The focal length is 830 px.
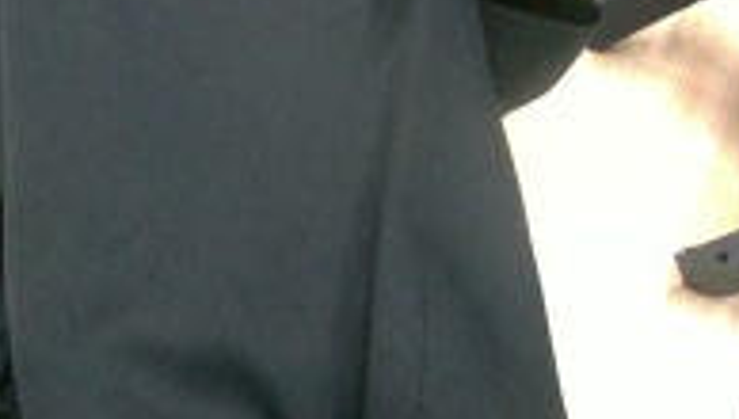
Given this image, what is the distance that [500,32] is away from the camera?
0.167m

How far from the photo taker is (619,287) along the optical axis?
243 millimetres

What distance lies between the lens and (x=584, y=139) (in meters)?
0.276

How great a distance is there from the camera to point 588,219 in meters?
0.256

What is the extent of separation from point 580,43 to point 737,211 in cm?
13.5

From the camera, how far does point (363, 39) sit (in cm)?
12.3

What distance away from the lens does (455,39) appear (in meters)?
0.124

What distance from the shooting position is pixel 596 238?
0.252 meters

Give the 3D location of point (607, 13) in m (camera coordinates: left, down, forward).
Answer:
(-0.078, -0.065, 0.290)

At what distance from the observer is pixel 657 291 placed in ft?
0.814

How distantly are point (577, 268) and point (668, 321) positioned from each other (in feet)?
0.097

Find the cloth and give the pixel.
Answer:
(241, 291)

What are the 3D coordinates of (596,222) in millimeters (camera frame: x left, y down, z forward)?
(-67, 5, 256)
